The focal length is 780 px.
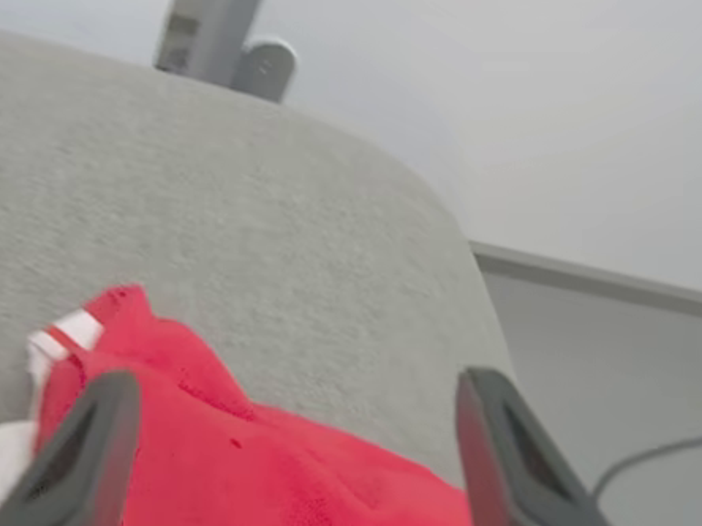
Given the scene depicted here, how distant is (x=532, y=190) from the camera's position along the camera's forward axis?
0.876 m

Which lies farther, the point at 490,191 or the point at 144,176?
the point at 490,191

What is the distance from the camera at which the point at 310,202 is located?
0.387 meters

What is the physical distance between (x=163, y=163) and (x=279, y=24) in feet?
1.063

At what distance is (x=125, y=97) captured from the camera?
36.9cm

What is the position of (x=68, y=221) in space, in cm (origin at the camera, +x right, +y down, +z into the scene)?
(-11.1, -1.6, 29.8)

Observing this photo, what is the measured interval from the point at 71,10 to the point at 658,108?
587 millimetres

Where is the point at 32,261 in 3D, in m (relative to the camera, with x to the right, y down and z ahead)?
(-0.116, 0.000, 0.277)

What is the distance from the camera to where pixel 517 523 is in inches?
3.16

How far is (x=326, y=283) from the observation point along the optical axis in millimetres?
348

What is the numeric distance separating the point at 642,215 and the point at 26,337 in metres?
0.797

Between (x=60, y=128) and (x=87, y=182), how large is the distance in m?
0.033

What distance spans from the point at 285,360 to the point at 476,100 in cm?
50.5

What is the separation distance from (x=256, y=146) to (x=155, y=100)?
0.182ft

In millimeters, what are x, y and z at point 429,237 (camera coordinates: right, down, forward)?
(40, -13, 413)

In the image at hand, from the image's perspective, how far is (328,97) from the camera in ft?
2.312

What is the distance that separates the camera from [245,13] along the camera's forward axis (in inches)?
24.18

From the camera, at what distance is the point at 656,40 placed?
0.742 meters

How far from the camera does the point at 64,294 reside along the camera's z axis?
274 mm
